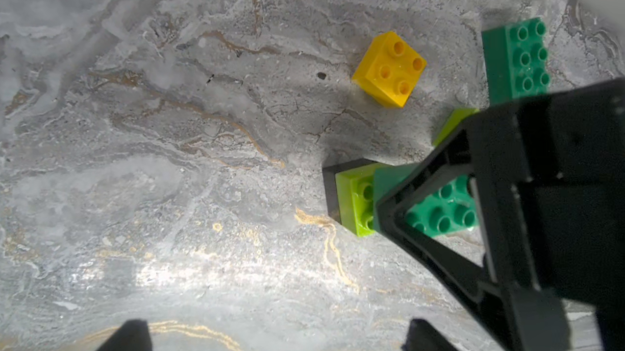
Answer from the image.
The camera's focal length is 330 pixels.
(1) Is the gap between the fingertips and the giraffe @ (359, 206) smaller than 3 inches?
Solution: no
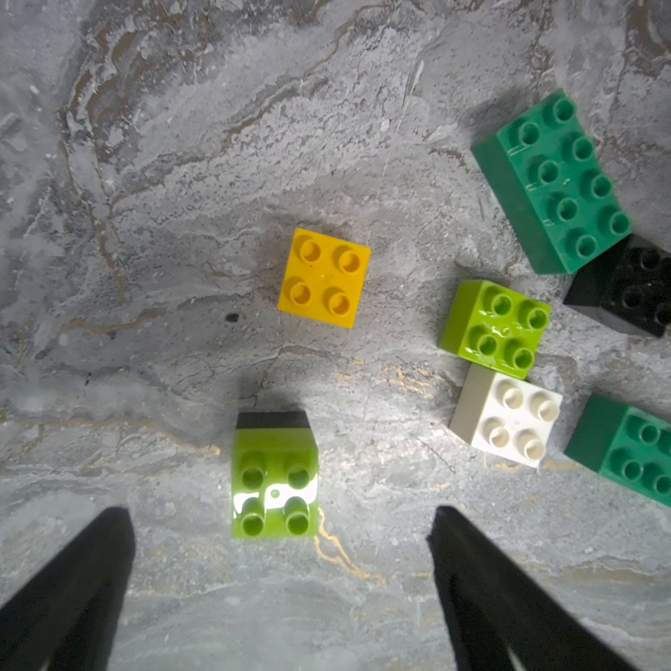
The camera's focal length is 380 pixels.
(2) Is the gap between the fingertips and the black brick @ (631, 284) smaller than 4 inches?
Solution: no
